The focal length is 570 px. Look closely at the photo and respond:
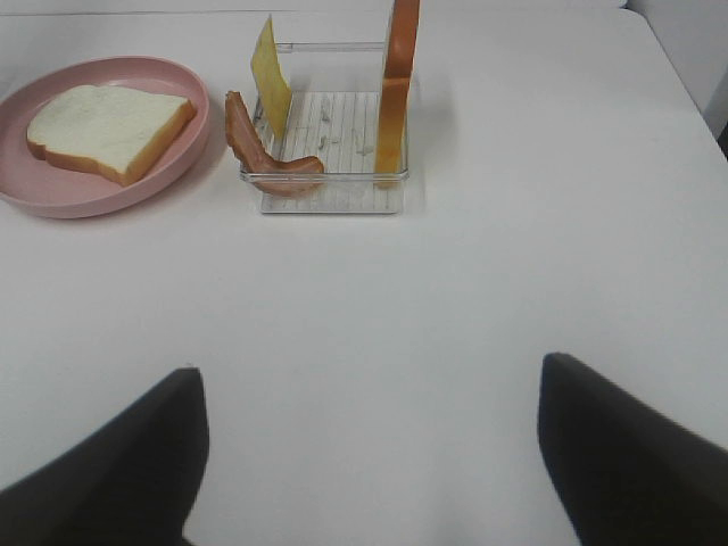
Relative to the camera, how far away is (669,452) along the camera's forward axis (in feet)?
0.261

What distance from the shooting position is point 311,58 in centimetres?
56.7

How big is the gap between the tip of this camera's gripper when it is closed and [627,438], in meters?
0.052

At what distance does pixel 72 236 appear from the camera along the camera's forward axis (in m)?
0.471

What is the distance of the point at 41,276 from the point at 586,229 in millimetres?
430

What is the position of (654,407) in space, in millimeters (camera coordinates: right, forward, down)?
(184, 364, 99)

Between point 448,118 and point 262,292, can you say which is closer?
point 262,292

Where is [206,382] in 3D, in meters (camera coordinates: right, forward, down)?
(-0.106, 0.383, 0.088)

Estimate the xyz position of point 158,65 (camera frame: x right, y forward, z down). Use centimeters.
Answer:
(-20.6, 57.5, -18.7)

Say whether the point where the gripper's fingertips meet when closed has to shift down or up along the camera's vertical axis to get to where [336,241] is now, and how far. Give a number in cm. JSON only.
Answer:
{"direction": "up", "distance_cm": 4.0}

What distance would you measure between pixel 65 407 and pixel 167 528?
1.070ft

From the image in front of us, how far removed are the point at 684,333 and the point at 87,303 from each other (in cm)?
42.9

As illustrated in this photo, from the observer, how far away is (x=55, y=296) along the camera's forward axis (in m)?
0.433

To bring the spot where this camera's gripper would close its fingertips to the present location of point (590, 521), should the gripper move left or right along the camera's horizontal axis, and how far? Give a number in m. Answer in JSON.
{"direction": "right", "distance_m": 0.039}

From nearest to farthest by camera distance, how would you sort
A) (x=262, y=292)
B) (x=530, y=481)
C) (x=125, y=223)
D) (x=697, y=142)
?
1. (x=530, y=481)
2. (x=262, y=292)
3. (x=125, y=223)
4. (x=697, y=142)

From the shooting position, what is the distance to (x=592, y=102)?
1.839ft

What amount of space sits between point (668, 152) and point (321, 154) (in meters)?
0.311

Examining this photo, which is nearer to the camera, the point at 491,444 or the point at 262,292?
the point at 491,444

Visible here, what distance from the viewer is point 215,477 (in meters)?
0.345

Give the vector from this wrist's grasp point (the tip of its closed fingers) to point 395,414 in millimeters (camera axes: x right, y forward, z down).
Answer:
(20, 244, 73)

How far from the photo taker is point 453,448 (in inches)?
13.78

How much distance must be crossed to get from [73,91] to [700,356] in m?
0.578

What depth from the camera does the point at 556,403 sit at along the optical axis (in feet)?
0.361

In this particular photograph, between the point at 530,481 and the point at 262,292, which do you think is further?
the point at 262,292

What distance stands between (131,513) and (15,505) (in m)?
0.018

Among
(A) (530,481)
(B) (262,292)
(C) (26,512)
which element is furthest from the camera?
(B) (262,292)

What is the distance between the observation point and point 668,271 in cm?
43.1
